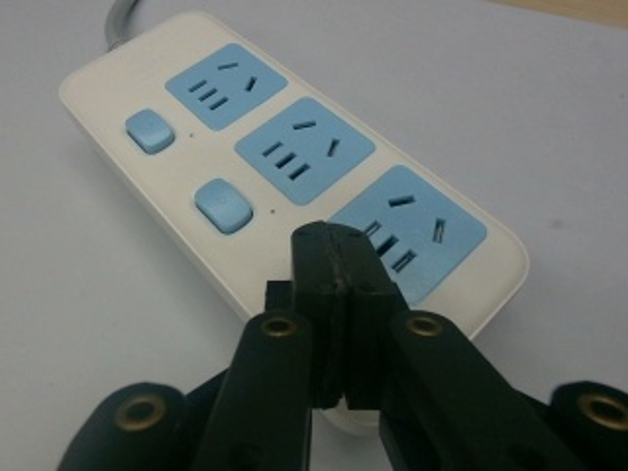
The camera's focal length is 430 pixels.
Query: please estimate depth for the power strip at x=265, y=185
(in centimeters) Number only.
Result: 13.0
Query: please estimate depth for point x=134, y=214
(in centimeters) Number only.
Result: 16.1
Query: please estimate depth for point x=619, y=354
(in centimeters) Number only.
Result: 13.5
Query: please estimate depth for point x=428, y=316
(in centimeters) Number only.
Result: 7.4
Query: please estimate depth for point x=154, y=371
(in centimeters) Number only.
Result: 13.1
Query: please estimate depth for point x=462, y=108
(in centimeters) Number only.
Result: 18.8
